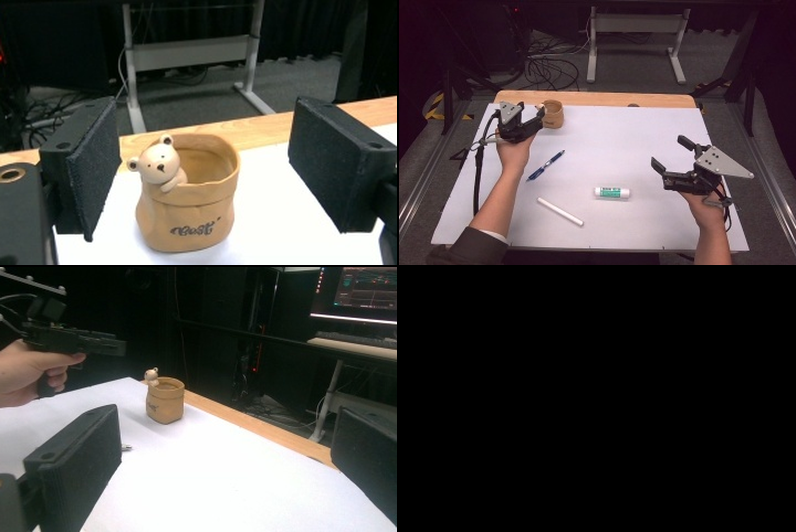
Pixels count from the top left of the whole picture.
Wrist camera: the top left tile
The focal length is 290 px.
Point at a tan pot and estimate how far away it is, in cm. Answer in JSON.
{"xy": [189, 193], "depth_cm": 20.5}
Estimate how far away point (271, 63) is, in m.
2.41
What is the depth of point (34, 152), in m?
0.39
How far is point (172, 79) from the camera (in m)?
2.16
